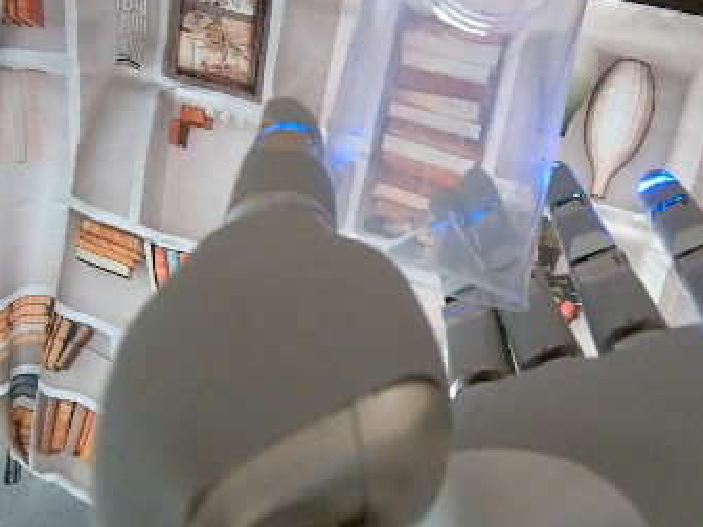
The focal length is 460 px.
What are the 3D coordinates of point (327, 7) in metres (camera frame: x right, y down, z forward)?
(-0.024, -0.276, 0.545)

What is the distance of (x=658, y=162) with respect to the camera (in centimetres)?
40.6

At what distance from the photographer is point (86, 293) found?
80.9 cm

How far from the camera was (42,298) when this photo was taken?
0.89 meters

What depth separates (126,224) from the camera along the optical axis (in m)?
0.75

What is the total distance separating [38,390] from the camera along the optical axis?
89.0cm

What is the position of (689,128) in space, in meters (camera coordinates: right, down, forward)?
(0.324, -0.119, 0.390)

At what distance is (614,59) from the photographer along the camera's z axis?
406mm

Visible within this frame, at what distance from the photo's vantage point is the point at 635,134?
407mm

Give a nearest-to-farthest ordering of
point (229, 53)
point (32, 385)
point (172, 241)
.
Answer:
point (229, 53), point (172, 241), point (32, 385)

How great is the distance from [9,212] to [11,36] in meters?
0.24

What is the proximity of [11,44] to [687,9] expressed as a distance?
2.914 feet

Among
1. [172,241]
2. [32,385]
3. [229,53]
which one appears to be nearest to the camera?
[229,53]

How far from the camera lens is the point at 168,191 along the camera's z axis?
0.72 meters

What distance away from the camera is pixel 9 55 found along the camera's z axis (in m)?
0.76

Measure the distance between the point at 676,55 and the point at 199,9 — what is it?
1.892 feet

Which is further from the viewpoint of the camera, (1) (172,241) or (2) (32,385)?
(2) (32,385)

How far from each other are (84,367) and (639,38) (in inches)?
34.88

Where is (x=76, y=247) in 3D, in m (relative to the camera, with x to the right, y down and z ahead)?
(-0.416, -0.025, 0.812)

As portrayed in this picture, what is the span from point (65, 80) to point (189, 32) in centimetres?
25.2

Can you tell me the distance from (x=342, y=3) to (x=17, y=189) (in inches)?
23.56
